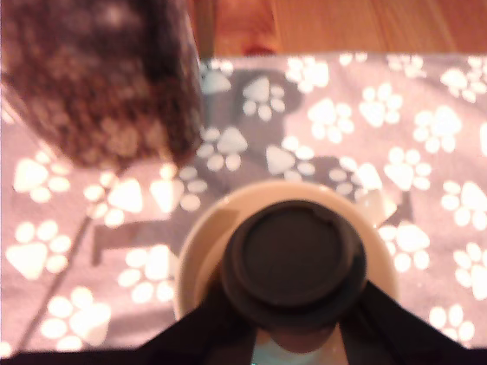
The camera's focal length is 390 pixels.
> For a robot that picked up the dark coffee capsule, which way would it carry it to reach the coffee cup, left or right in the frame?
left
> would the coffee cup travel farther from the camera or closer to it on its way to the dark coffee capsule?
closer
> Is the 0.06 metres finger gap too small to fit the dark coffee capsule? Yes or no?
no
